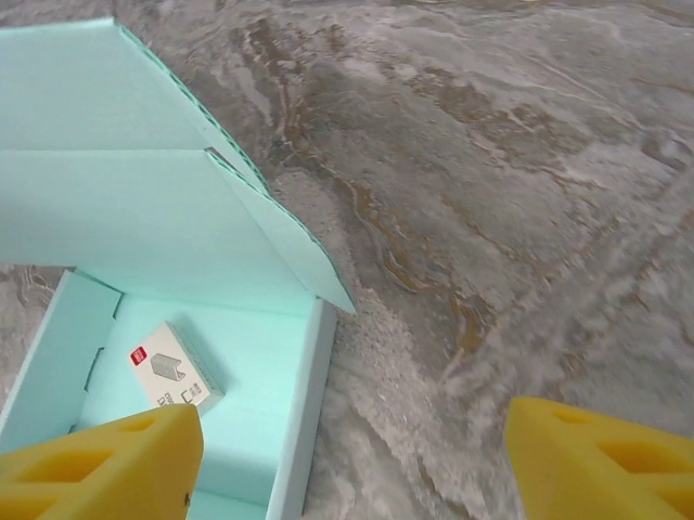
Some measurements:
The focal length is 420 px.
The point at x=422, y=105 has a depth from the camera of 28.2 centimetres.
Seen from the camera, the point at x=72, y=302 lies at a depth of 24.0 centimetres.
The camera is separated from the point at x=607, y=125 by 24.8 centimetres.
